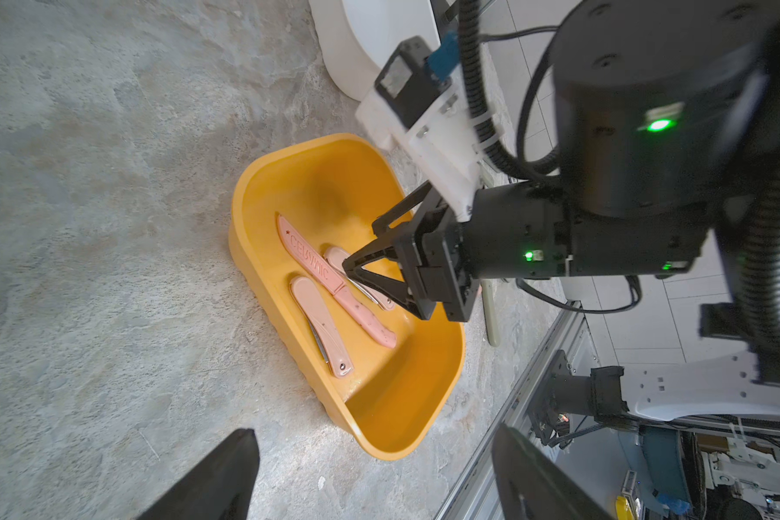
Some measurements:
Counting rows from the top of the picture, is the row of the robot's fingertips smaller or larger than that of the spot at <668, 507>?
The row number is smaller for the robot's fingertips.
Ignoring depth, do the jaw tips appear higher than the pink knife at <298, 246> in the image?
No.
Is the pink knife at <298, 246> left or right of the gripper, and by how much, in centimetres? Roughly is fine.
Around 7 cm to the left.
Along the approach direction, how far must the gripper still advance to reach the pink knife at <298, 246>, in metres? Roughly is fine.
About 0.18 m along the axis.
